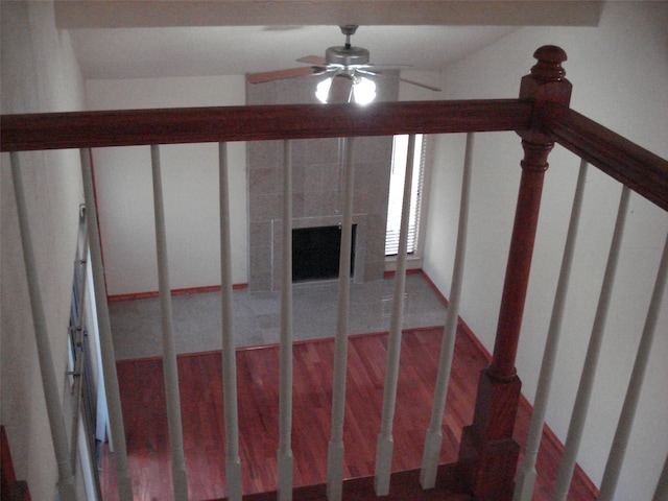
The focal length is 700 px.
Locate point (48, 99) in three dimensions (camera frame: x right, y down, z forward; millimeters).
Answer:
(-1229, -649, 3004)

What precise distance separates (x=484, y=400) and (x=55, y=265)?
1786 millimetres

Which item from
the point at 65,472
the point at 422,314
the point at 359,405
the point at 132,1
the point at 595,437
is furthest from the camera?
the point at 422,314

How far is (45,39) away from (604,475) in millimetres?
2797

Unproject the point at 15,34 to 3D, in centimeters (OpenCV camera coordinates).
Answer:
(-85, -58, 187)

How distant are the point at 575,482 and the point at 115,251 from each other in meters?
4.24

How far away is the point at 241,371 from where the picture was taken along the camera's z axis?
5.62 m

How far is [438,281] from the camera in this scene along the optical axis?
6828 mm

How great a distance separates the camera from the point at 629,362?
4.02 metres

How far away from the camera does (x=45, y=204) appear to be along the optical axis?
2.46 m

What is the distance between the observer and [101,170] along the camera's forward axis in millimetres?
5988

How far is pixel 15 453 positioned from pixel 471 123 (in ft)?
3.79

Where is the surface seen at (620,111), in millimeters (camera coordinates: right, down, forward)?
(1674, -814, 4078)

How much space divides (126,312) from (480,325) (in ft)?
10.4

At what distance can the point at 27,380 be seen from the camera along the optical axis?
1.65 meters

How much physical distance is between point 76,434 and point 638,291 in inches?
118

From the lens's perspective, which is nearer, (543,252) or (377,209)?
(543,252)

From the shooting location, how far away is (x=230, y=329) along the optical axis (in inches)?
53.7

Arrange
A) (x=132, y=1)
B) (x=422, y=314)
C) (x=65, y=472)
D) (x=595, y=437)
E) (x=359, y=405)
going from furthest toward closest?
(x=422, y=314) > (x=359, y=405) > (x=595, y=437) > (x=132, y=1) > (x=65, y=472)

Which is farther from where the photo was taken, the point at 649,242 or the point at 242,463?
the point at 242,463

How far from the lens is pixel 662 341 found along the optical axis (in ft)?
12.2

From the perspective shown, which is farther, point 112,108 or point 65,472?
point 112,108

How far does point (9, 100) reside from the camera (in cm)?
165
